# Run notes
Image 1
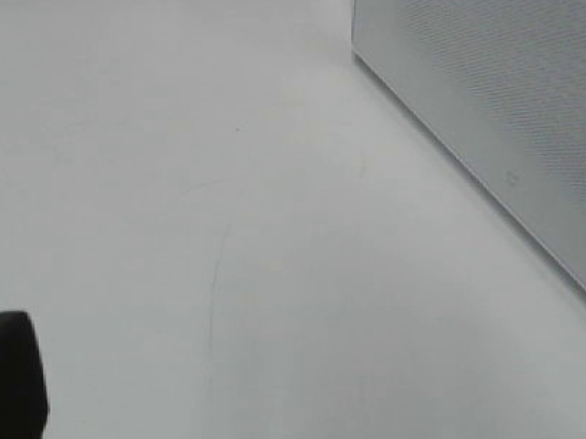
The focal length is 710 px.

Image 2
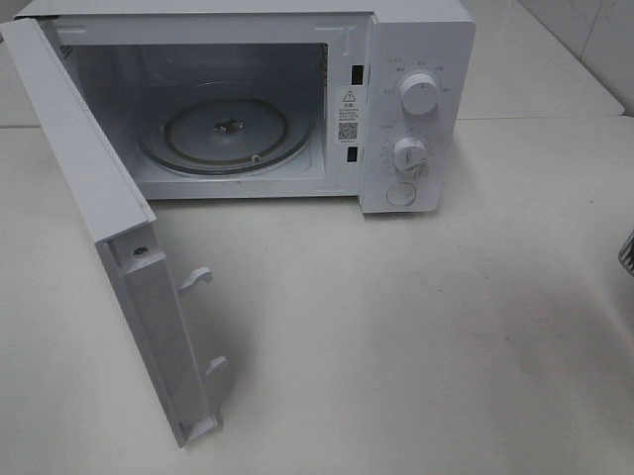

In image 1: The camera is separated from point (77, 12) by 556 mm.
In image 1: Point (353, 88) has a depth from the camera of 500 mm.
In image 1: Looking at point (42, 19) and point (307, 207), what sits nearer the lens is point (307, 207).
